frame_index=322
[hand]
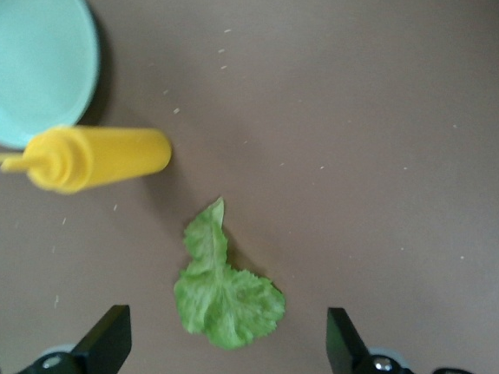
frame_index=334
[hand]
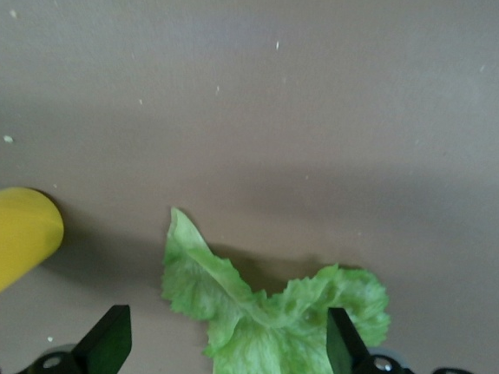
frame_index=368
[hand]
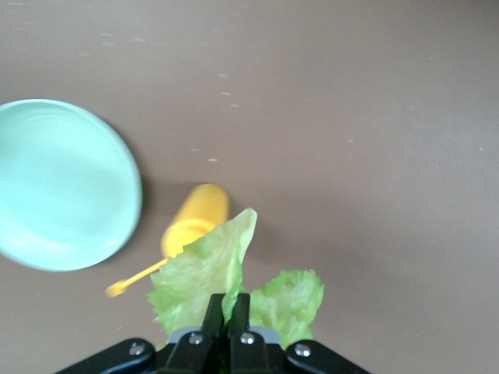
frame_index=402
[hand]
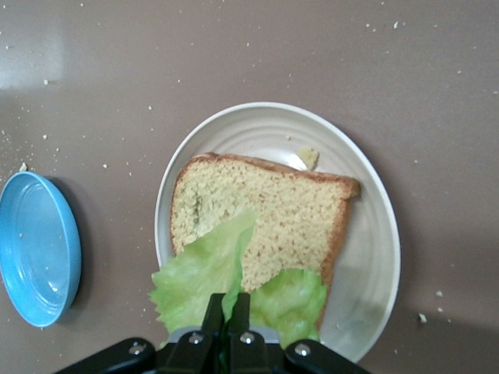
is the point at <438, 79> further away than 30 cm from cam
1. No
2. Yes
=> 1
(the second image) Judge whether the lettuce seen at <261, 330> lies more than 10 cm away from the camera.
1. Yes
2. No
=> 1
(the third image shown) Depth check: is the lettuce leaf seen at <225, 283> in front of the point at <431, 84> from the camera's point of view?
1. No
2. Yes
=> 2
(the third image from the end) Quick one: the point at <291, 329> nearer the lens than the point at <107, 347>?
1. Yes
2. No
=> 2
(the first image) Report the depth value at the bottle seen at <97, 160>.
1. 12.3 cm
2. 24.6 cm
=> 2
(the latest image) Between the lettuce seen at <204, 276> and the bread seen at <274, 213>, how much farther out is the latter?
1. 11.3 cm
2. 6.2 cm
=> 2
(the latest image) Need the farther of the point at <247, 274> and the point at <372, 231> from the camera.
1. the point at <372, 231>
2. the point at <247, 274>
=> 2
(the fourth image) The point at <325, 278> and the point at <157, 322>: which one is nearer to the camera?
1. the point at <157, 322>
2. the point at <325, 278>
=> 2
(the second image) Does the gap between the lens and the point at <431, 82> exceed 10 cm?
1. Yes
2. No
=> 1
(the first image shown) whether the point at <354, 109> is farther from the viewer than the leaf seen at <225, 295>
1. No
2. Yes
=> 1
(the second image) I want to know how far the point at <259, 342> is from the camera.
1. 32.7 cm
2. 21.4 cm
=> 2
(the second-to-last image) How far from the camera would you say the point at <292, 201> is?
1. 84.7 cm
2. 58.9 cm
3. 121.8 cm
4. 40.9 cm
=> 4
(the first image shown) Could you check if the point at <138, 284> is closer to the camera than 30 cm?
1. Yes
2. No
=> 2
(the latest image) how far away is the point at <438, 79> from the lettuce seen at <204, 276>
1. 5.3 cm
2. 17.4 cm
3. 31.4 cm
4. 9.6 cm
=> 2
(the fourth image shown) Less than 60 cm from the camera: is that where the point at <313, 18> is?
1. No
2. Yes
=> 2
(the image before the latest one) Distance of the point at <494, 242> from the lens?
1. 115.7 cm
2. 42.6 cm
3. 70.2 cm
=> 2
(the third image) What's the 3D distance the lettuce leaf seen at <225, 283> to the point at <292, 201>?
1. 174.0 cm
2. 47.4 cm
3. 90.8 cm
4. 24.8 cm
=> 4
